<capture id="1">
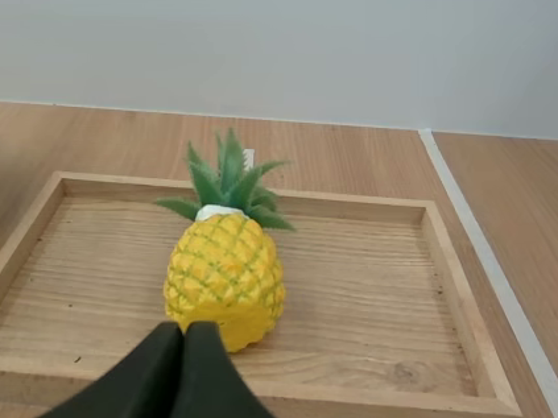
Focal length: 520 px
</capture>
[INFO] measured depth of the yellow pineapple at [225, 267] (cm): 22.5
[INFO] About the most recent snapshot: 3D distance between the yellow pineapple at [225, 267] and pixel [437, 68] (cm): 32.0
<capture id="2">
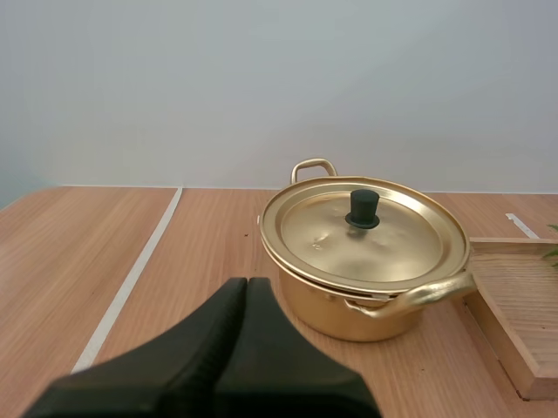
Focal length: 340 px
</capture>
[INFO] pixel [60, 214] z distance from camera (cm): 43.8
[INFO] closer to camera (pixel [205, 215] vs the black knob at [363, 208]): black knob at [363, 208]
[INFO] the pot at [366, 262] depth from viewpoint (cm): 24.8
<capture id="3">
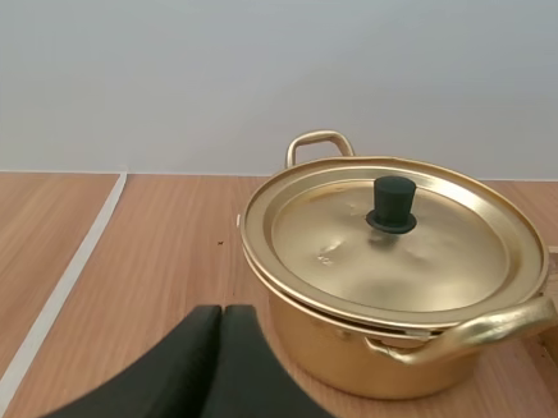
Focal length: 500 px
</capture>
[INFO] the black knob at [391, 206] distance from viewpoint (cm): 27.4
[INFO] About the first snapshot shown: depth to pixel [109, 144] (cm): 42.5
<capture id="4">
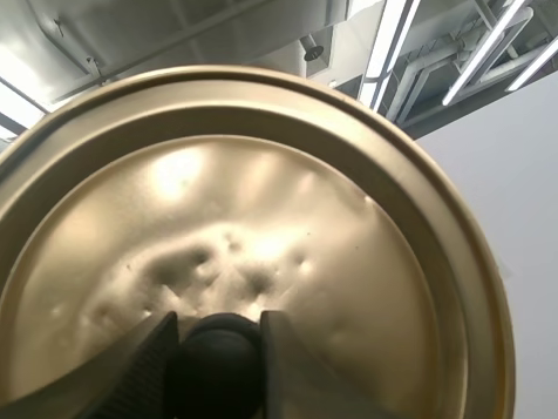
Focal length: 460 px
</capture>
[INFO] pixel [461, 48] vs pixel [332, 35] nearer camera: pixel [332, 35]
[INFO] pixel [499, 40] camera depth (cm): 331.9
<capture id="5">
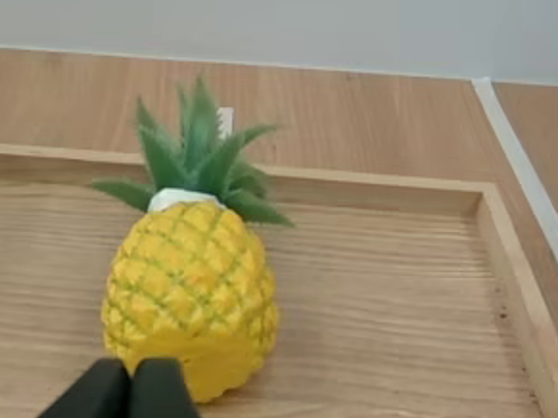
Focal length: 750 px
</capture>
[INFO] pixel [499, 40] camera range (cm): 47.8
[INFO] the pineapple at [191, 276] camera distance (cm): 22.5
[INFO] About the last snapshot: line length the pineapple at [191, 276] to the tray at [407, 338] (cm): 10.6
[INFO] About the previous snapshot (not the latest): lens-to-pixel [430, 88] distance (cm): 438.9
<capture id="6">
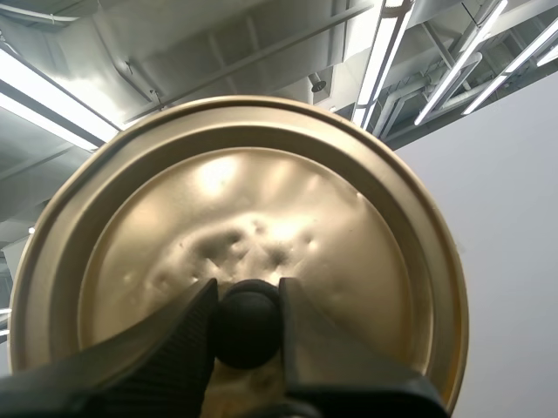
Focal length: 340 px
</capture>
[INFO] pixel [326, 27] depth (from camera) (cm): 203.7
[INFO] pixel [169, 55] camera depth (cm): 189.1
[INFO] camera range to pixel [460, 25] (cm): 291.3
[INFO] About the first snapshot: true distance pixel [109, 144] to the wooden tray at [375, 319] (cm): 26.7
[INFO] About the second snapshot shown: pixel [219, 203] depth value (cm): 46.5
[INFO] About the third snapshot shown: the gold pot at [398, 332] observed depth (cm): 22.1
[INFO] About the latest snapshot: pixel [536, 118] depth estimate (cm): 76.4
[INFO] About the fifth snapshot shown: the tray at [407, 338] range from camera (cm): 29.3
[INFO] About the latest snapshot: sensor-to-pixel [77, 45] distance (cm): 171.4
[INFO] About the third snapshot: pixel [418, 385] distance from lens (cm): 26.2
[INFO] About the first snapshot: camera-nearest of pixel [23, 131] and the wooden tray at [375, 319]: wooden tray at [375, 319]
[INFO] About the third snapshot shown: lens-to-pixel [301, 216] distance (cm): 30.3
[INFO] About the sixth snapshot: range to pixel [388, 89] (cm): 380.4
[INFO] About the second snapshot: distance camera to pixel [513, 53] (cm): 40.4
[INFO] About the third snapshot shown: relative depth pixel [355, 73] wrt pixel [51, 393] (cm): 17.2
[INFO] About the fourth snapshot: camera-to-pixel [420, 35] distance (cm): 336.7
